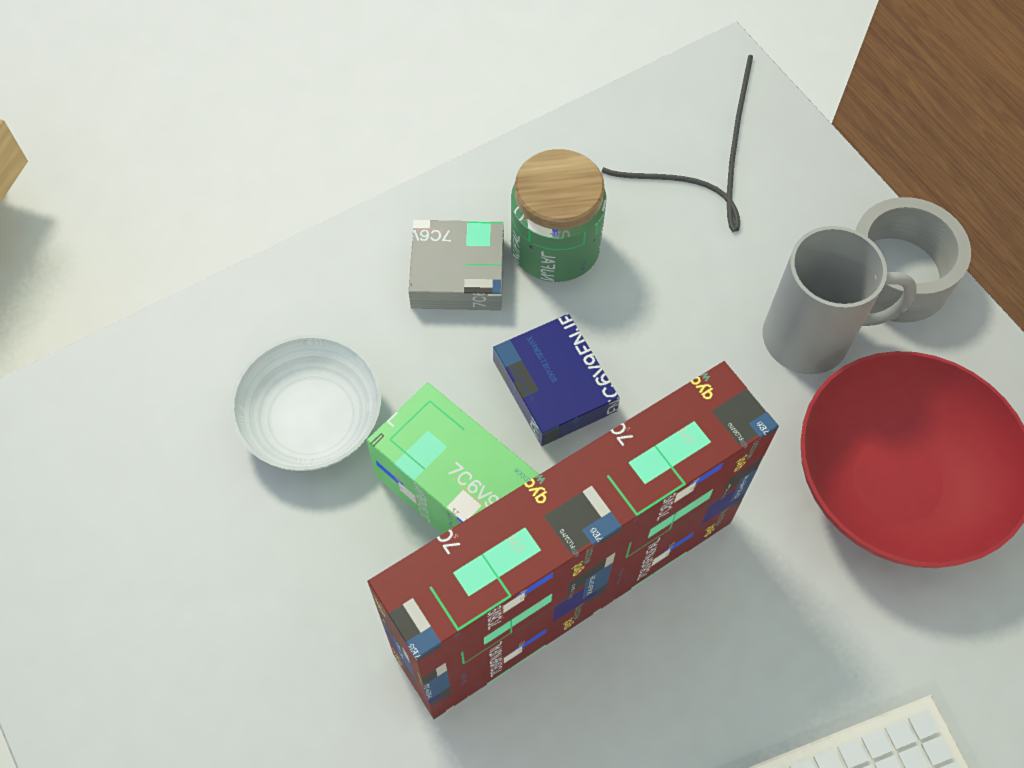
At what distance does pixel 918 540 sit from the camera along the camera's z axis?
911 mm

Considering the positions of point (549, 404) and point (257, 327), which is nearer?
point (549, 404)

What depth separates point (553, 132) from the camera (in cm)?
109.9

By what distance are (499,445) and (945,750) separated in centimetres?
38.5

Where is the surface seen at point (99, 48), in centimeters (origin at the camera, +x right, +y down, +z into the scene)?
(-77.6, -63.1, 220.7)

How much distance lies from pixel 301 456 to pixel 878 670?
474mm

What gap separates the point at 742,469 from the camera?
798 mm

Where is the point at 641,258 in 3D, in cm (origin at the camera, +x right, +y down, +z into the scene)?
(11.4, -11.1, 103.7)

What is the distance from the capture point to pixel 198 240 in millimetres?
2015

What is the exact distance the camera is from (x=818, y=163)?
108.4 cm

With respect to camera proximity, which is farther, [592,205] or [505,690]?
[592,205]

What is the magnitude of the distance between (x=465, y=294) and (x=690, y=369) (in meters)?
0.200

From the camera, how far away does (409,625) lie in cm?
70.0

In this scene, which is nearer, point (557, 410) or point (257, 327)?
point (557, 410)

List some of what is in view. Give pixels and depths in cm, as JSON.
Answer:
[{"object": "bowl", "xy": [915, 459], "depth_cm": 94.7}]

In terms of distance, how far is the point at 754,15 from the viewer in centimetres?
225.1

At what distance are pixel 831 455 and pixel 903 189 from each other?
0.617 metres

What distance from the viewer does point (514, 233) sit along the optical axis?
0.995 metres
